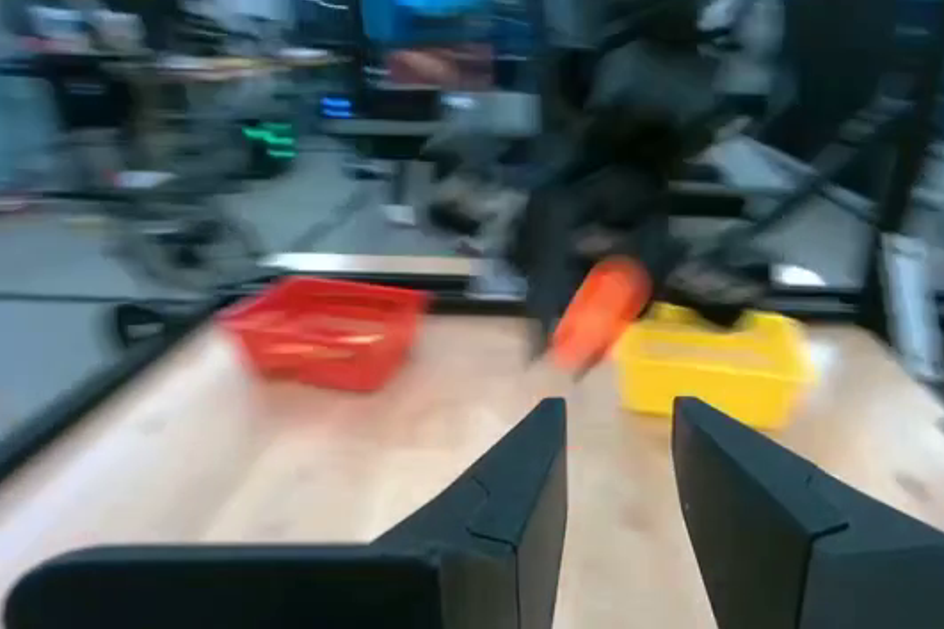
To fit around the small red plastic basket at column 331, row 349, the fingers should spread 16.7 centimetres.
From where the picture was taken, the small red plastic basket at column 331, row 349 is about 48.8 centimetres away.
